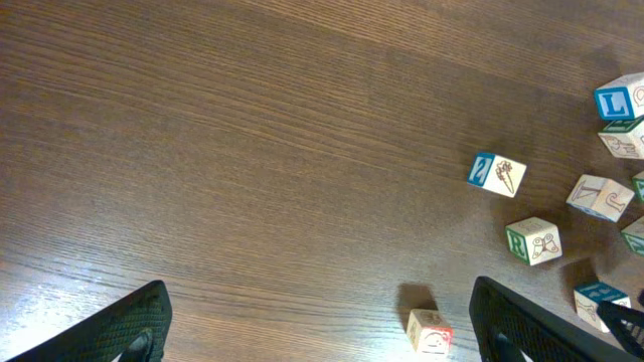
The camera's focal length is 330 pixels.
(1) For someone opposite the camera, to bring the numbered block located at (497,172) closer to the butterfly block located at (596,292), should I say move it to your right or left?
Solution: Left
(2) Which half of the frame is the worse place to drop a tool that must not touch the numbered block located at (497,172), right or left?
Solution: Right
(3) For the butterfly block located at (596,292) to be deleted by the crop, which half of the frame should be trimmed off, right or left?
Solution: Right
